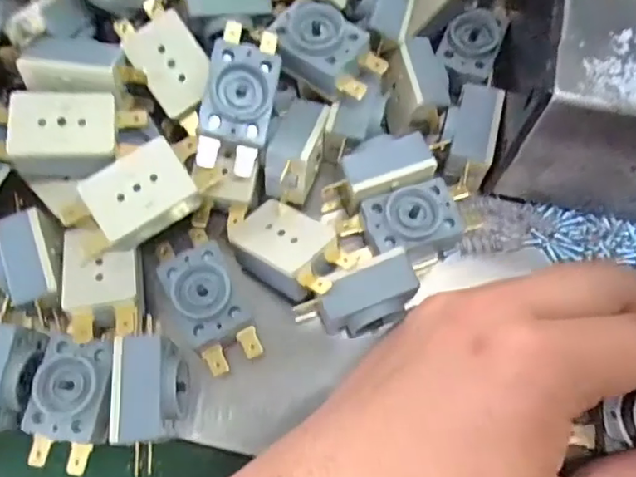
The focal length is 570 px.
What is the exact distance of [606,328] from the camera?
6.28 inches

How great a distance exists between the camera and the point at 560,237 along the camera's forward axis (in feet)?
0.809

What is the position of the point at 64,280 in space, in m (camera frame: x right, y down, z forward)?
(-0.094, 0.016, 0.213)

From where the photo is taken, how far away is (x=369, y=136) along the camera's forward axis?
0.242 meters

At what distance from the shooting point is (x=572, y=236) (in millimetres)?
246

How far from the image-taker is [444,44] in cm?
26.3

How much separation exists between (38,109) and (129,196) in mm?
48

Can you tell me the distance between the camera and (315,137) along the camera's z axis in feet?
0.756

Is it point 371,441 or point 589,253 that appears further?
point 589,253

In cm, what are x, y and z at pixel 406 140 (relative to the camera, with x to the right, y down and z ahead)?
(3.7, -4.1, 23.7)

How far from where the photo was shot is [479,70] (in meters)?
0.259

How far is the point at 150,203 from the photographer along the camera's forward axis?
0.211m

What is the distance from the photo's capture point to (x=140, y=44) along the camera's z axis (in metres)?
0.231

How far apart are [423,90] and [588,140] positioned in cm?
7.2

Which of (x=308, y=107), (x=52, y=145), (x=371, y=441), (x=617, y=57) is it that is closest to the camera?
(x=371, y=441)

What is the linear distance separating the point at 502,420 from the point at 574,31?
128 millimetres

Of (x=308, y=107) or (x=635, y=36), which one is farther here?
(x=308, y=107)

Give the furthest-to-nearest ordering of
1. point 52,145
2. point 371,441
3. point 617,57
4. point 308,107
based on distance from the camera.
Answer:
point 308,107
point 52,145
point 617,57
point 371,441

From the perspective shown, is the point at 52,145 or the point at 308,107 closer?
the point at 52,145

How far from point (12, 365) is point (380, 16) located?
0.645ft

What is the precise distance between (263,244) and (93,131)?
77 millimetres

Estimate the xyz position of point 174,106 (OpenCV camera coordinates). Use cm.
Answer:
(-5.8, -5.3, 23.2)

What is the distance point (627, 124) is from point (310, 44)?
0.118m
